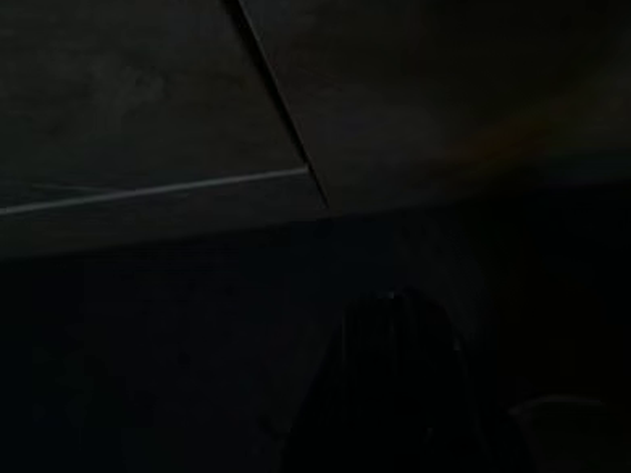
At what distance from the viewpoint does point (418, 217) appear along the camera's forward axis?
54.9 centimetres

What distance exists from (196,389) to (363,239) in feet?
0.637

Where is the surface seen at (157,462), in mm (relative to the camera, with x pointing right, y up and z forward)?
(-136, -195, 580)

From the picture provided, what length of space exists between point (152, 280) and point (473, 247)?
0.909 feet

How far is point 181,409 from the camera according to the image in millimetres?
577

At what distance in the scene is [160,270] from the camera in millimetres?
571

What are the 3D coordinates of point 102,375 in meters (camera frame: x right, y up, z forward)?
(-0.184, -0.120, 0.582)

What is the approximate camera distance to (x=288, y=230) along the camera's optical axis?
0.557 m

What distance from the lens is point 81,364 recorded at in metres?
0.582

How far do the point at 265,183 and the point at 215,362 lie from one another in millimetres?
272

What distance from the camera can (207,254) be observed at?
1.856 feet

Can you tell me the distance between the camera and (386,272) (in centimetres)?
55.1

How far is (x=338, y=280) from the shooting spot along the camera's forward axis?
55.5cm

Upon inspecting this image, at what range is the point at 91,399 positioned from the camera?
0.583 metres

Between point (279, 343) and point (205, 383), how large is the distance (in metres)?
0.074

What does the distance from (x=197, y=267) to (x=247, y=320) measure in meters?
0.063

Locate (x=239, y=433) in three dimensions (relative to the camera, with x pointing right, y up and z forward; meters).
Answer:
(-0.065, -0.168, 0.573)

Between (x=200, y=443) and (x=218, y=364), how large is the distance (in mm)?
70
